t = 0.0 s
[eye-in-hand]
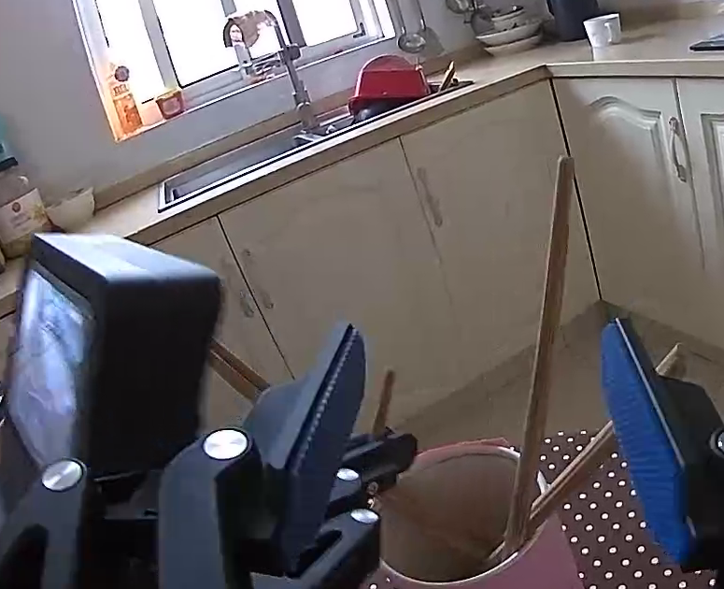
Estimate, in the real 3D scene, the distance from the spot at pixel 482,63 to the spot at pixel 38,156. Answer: 1.34 meters or so.
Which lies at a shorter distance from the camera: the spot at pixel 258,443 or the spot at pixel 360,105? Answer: That's the spot at pixel 258,443.
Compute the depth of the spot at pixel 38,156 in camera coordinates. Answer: 1.43 meters.
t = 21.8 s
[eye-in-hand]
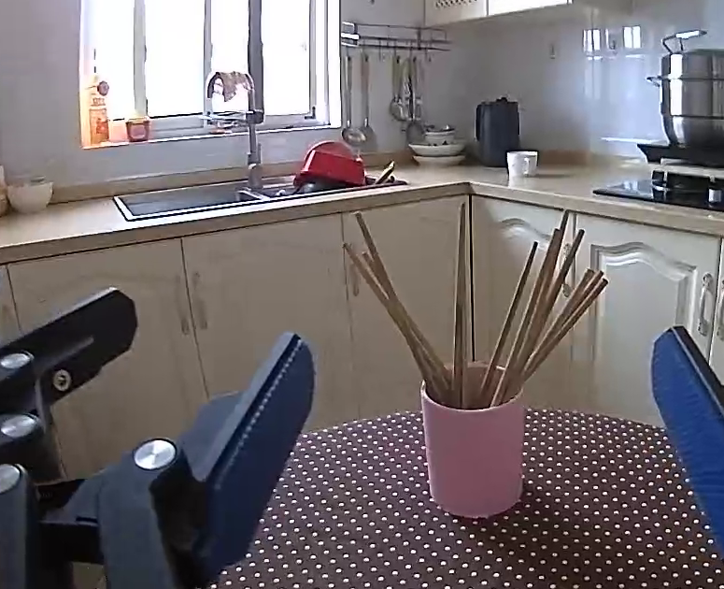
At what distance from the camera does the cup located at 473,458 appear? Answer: I'd say 0.43 meters.
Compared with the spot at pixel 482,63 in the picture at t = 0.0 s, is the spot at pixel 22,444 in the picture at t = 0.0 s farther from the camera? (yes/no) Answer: no
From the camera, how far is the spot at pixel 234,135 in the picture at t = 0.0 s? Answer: Its depth is about 1.63 meters.
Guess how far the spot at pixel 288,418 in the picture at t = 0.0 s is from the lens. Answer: Close to 0.10 meters.
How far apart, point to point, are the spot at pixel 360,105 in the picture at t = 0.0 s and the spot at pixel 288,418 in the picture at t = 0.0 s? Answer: Around 1.42 meters.
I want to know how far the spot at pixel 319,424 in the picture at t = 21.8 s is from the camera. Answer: Maybe 1.62 meters.
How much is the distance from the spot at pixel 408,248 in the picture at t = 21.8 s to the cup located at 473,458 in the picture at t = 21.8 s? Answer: ~1.21 meters
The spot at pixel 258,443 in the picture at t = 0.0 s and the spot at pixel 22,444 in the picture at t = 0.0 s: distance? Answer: Somewhere around 0.07 meters.
